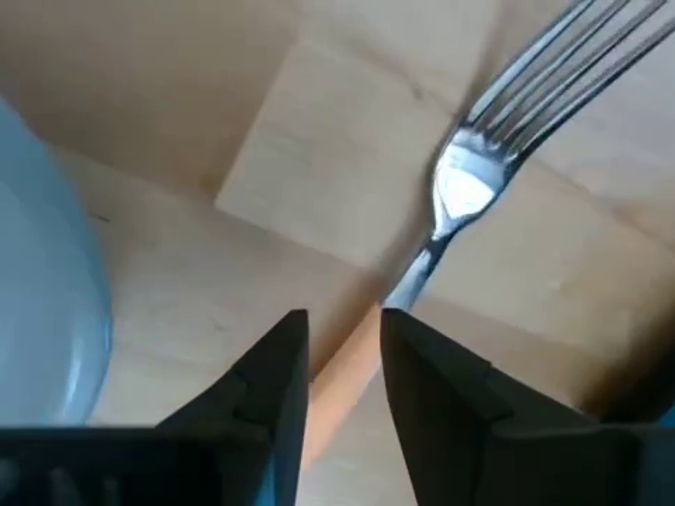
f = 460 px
Which of the spot at pixel column 235, row 151 or the spot at pixel column 596, row 336 is the shorter distance from the camera? The spot at pixel column 235, row 151.
Tell me which of the spot at pixel column 319, row 370 and the fork at column 523, row 104 sits nearer to the lens. The fork at column 523, row 104.
the depth at the spot at pixel column 259, row 309 (m)? 0.135 metres.
